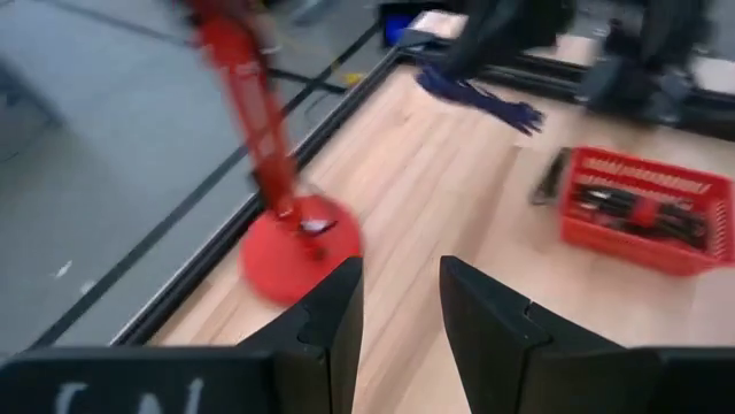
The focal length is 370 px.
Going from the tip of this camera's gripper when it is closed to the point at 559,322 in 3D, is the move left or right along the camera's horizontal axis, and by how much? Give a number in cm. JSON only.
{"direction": "right", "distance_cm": 2.4}

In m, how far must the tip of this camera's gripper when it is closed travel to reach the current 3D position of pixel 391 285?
0.320

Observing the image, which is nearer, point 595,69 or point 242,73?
point 242,73

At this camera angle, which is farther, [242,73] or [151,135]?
[151,135]

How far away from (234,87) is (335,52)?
230.6 centimetres

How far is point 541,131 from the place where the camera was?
53.6 centimetres

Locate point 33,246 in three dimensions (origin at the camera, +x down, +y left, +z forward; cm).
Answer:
(16.0, 150.6, 164.6)

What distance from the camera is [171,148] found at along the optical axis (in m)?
1.939

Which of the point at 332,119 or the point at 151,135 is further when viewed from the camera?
the point at 151,135

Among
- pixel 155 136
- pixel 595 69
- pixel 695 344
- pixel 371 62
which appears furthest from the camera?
pixel 371 62

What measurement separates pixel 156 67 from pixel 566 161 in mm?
2749

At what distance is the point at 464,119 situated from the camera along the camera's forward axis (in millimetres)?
571

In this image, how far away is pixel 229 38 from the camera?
0.617ft

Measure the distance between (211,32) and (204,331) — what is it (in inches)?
13.28

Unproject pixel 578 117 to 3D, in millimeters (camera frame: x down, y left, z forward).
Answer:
(-137, -307, 545)

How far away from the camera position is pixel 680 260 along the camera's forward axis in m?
0.359

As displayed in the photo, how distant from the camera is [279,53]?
94.26 inches

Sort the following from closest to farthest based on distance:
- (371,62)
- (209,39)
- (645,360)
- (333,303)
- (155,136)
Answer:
(645,360), (333,303), (209,39), (155,136), (371,62)

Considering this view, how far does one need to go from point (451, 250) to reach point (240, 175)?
1520 mm

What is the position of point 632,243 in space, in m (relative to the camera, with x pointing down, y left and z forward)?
(0.032, -0.261, 0.367)

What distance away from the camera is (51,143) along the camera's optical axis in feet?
6.856

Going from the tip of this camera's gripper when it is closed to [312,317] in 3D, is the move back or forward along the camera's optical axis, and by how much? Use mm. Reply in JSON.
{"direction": "back", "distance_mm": 42}

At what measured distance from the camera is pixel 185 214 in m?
1.658

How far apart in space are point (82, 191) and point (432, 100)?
77.09 inches

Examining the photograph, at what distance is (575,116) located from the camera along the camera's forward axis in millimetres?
545

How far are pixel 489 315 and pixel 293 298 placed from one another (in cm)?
35.5

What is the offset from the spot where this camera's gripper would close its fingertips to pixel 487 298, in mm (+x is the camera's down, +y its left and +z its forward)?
(-1, -14, -32)
